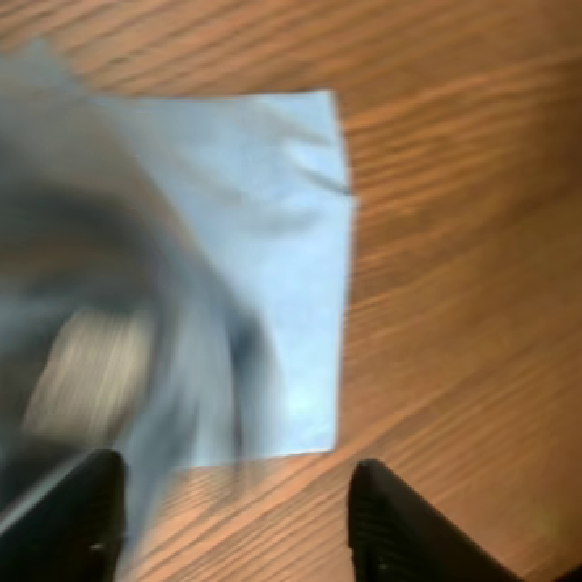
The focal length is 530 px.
Q1. How far away does the beige care label @ (89, 390) sit from the point where this was shot?
a. 236 mm
b. 57 mm
c. 116 mm
A1. a. 236 mm

Q2. left or right to line up w/ the beige care label @ (89, 390)?
a. right
b. left
A2. b. left

